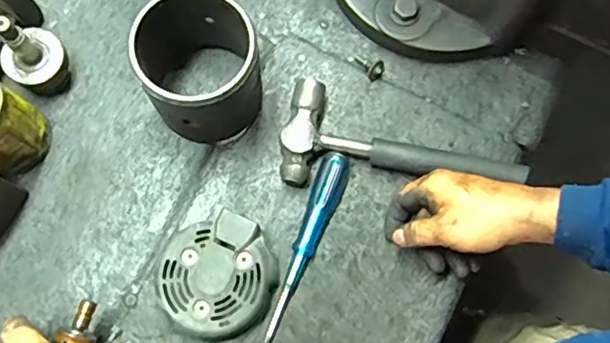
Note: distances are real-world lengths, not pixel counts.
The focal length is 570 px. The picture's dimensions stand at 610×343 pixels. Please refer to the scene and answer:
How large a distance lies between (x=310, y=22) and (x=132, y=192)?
0.26m

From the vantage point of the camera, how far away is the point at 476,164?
1.855ft

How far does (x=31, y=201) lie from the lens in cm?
57.4

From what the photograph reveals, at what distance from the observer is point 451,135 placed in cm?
59.7

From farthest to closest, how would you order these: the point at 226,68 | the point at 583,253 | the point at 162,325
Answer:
the point at 226,68 > the point at 162,325 > the point at 583,253

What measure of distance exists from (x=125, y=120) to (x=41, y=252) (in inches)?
6.10

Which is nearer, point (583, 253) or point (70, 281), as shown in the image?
point (583, 253)

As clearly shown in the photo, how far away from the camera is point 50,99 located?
23.56 inches

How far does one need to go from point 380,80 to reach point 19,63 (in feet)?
1.19

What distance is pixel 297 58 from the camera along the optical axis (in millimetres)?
620

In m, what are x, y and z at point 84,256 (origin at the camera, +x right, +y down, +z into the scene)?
(-0.217, 0.084, 0.563)

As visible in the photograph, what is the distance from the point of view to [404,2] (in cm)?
58.1

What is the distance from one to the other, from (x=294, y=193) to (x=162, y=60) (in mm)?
200

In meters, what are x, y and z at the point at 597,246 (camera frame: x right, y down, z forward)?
(0.236, 0.061, 0.455)

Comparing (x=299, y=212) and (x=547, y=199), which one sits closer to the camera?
(x=547, y=199)

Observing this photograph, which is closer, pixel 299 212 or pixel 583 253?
pixel 583 253

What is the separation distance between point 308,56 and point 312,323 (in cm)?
28.2

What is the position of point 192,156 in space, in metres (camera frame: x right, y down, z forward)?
(-0.116, -0.016, 0.589)

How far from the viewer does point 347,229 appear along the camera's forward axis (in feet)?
1.88

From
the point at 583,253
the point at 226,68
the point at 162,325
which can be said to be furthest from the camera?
the point at 226,68

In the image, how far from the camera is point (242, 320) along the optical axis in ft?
1.75

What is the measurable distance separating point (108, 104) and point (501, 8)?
409 mm

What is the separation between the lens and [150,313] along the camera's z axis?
1.812 ft
